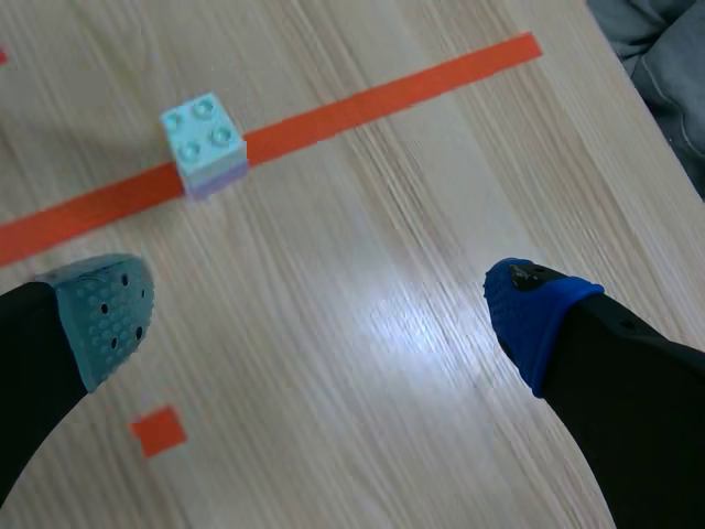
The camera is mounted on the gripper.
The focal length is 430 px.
A string stretched from the surface at (105, 370) to the block seen at (206, 142) would measure 0.135 metres.
From the viewpoint of this photo, the block seen at (206, 142) is 0.204 metres away.
From the surface at (224, 223) to the surface at (184, 313) it is 0.055 metres.
The scene depth at the surface at (520, 87) is 0.316 metres.
